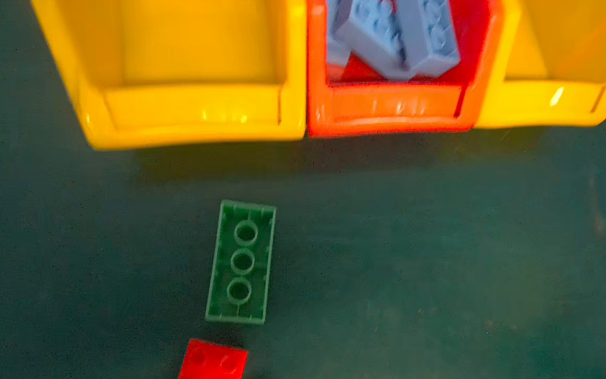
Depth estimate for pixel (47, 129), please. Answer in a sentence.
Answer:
From where the picture was taken, pixel (47, 129) is about 25.0 centimeters away.
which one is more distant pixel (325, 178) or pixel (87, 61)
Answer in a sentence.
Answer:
Of the pair pixel (325, 178) and pixel (87, 61), the one farther out is pixel (325, 178).
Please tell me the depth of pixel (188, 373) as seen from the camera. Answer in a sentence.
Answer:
The distance between the lens and pixel (188, 373) is 19.0 centimeters.
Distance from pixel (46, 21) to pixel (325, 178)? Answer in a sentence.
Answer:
As the crow flies, pixel (325, 178) to pixel (46, 21) is 16.1 centimeters.
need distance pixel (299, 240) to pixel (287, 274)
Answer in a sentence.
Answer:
A straight line from pixel (299, 240) to pixel (287, 274) would be 2.3 centimeters long.
